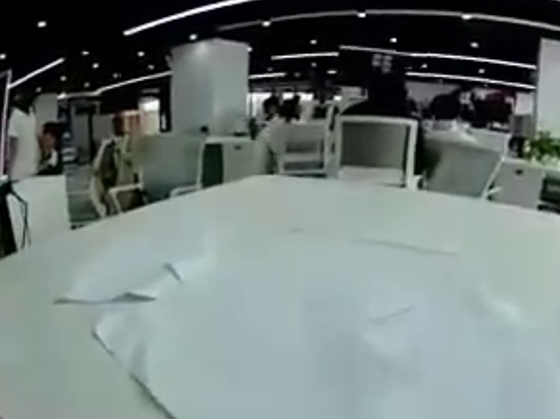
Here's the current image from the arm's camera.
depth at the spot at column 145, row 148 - 114.2 in
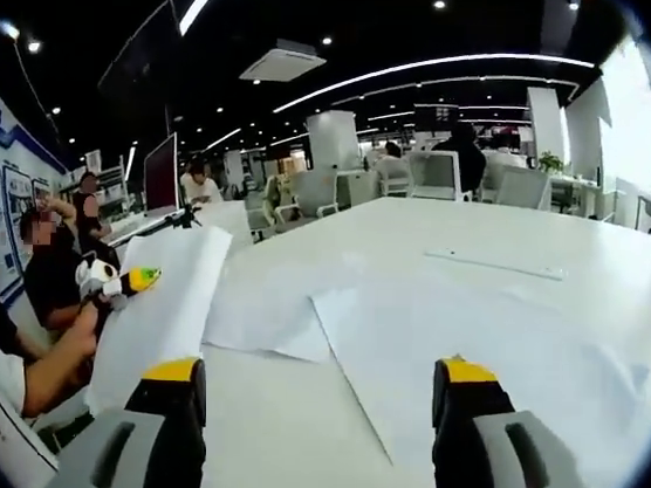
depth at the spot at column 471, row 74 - 136.5 in
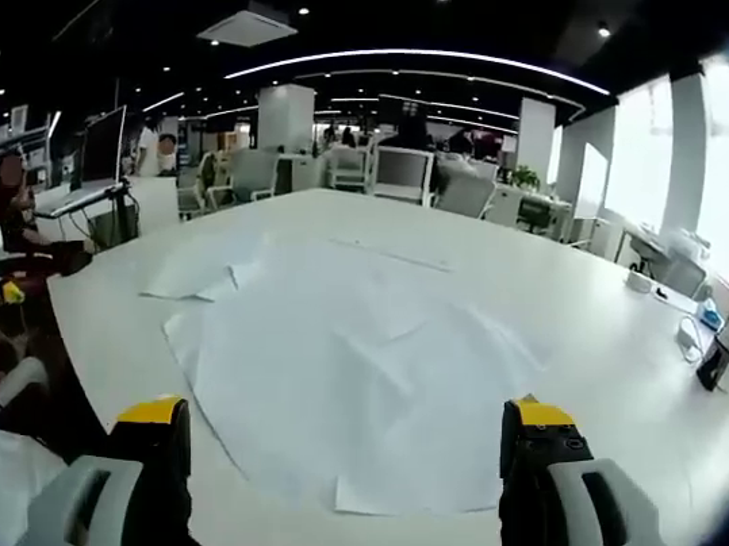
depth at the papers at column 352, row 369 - 11.4 in
